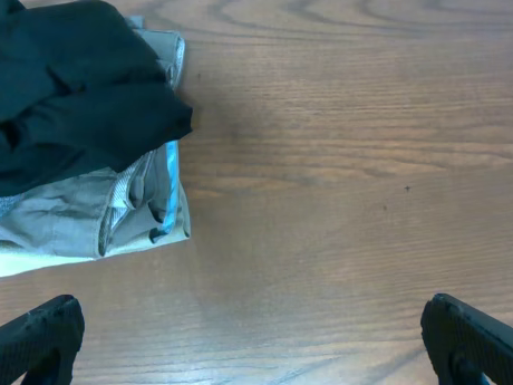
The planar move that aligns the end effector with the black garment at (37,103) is 15.6 centimeters to the left and 1.2 centimeters up.
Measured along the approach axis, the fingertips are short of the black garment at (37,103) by 18.6 centimeters.
